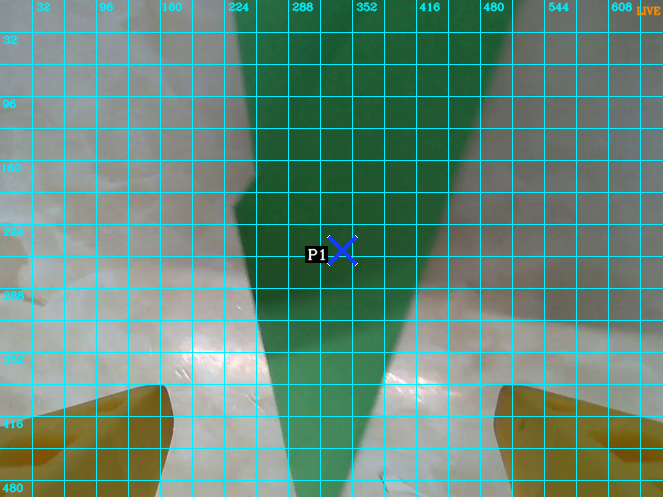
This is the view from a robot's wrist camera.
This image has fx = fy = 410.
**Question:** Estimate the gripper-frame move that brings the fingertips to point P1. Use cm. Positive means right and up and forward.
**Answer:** (+0.3, +2.2, +3.7)

